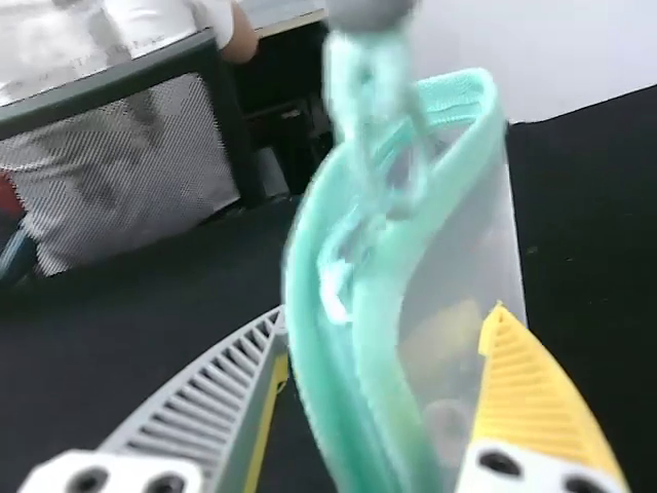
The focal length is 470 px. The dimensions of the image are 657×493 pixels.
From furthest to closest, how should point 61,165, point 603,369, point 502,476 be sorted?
point 61,165, point 603,369, point 502,476

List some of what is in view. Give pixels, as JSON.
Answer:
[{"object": "mint-green zip band", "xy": [339, 340]}]

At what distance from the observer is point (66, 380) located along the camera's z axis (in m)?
0.380

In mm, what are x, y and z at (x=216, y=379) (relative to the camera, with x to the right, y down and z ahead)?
(-22, 30, 102)

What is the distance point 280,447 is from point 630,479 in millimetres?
195

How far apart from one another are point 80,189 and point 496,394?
0.608 meters

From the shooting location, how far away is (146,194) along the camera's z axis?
0.620m

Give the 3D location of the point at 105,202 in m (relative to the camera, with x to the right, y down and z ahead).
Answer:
(-0.276, -0.050, 0.609)

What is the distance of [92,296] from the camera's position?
461 millimetres

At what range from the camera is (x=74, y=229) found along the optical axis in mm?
614

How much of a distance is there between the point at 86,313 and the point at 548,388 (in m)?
0.438

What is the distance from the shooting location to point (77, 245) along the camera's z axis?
625 millimetres

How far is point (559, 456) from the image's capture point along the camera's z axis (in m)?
0.078

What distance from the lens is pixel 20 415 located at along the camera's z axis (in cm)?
36.1

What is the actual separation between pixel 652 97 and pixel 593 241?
28.3cm

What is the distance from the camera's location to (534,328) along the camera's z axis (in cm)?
32.7

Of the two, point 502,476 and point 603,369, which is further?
point 603,369

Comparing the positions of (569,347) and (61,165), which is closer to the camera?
(569,347)
